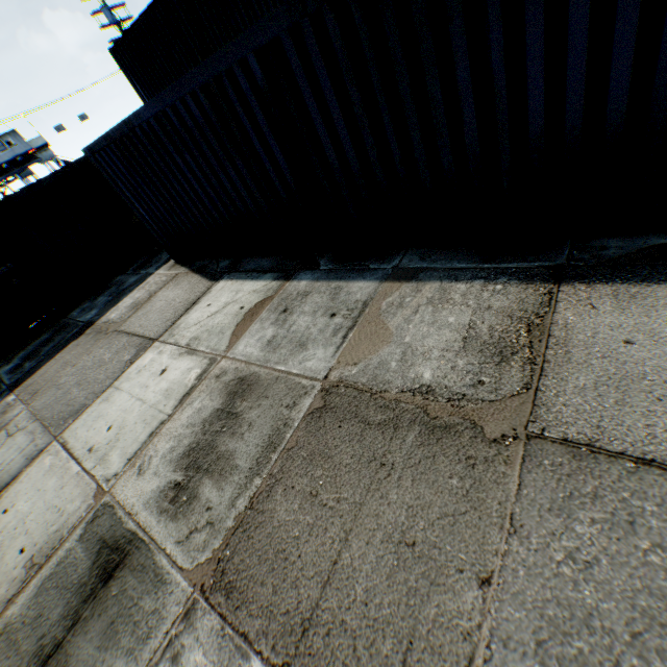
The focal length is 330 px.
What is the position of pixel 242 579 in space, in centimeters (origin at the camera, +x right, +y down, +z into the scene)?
(-70, 189, 255)

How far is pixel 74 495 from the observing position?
4.02 metres

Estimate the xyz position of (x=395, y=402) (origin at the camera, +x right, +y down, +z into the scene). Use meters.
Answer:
(0.58, 0.65, 3.12)

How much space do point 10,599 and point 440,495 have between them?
14.2 feet

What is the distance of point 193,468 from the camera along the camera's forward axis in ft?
11.7

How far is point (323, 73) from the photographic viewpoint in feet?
12.5

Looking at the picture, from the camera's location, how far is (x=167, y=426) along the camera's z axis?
4230 millimetres

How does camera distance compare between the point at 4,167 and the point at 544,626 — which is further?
the point at 4,167

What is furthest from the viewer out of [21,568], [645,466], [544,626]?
[21,568]

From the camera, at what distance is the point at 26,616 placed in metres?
3.10

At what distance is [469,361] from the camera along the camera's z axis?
123 inches

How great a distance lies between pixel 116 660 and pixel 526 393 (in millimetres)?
3760

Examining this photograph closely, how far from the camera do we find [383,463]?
276 centimetres

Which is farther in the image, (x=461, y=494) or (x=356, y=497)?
(x=356, y=497)

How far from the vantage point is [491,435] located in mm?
2566

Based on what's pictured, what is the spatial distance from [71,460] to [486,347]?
5.46m

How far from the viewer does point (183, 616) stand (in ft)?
8.32

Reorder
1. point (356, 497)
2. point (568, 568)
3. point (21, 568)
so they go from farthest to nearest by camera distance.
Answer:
point (21, 568) > point (356, 497) > point (568, 568)

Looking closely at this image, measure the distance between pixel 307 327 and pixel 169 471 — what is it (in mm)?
2322

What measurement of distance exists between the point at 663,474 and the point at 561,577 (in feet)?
2.91

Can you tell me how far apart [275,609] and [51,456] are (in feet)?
14.5

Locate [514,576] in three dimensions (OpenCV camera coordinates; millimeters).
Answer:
(1058, 1424, 1952)

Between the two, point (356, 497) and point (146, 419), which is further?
point (146, 419)
